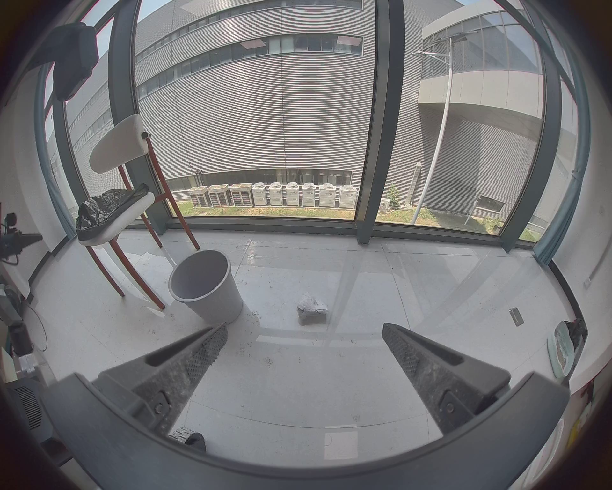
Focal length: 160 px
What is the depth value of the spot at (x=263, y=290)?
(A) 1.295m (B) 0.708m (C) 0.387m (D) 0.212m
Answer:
(B) 0.708m
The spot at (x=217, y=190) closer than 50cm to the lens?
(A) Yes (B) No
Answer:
(B) No
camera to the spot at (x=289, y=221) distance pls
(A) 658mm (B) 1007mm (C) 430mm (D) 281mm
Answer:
(B) 1007mm
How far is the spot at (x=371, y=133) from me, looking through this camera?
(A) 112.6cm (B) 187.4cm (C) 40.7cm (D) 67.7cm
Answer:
(D) 67.7cm
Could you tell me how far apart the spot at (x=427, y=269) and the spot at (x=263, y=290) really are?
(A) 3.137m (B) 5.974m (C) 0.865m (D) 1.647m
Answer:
(C) 0.865m
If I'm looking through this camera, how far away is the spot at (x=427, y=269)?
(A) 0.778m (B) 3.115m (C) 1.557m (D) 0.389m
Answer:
(A) 0.778m
